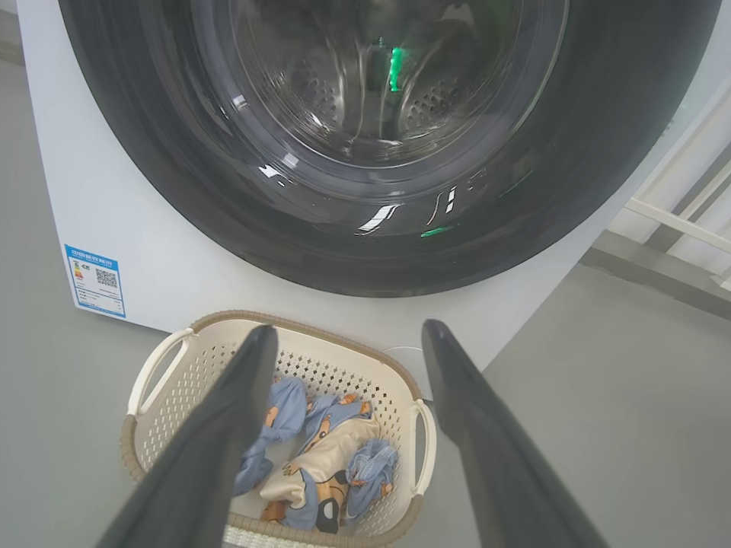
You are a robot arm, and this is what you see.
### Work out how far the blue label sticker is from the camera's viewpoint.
19.0 in

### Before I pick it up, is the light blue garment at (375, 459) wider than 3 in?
nope

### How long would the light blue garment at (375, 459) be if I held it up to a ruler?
3.2 in

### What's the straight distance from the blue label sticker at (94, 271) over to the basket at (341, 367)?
13.8 in

